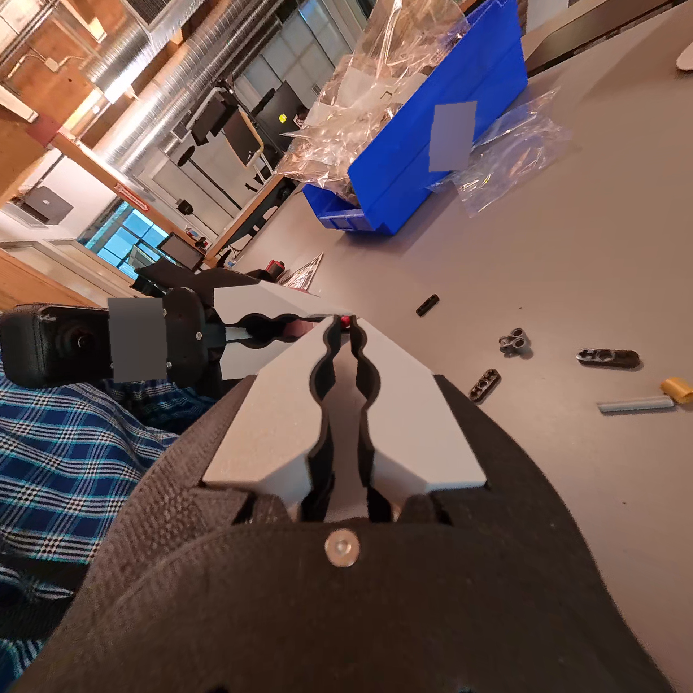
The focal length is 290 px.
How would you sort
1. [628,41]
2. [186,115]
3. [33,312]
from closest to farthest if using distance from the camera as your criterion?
[33,312] < [628,41] < [186,115]

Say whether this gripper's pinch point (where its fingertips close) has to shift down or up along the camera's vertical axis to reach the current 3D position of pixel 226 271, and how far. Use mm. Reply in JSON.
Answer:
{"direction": "up", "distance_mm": 35}

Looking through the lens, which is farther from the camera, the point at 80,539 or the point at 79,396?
the point at 79,396

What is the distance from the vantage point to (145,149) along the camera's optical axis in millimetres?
4825

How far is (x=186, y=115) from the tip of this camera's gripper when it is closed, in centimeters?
662.7

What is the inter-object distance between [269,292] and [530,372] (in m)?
0.160

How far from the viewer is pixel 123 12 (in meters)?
3.246

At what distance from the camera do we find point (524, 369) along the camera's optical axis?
6.67 inches

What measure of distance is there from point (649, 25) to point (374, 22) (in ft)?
0.977

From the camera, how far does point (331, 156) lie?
1.361 feet

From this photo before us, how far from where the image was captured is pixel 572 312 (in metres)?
0.169

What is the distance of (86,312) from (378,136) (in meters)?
0.327

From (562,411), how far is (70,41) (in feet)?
18.294

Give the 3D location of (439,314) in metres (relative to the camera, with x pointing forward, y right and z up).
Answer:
(0.244, 0.078, 0.027)

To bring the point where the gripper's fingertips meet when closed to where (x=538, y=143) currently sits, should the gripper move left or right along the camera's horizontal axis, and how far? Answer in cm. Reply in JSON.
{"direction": "right", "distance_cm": 18.0}

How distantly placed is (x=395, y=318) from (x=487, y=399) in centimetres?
12.9

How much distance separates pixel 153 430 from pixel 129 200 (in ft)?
17.349

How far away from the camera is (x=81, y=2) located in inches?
119.08

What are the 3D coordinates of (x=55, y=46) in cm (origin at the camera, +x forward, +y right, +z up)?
(318.5, -318.9, 328.7)

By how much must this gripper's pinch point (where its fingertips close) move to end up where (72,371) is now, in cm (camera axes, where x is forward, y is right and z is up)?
(0.7, -15.0, -2.8)

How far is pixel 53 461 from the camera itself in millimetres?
179

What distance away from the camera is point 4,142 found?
335.5 cm

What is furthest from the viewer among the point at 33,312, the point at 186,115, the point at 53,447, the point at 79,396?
the point at 186,115

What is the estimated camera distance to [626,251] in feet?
0.553

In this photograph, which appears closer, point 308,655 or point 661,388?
point 308,655

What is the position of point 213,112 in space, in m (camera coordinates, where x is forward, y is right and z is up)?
(1.553, -0.708, 1.250)

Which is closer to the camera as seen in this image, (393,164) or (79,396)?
(79,396)
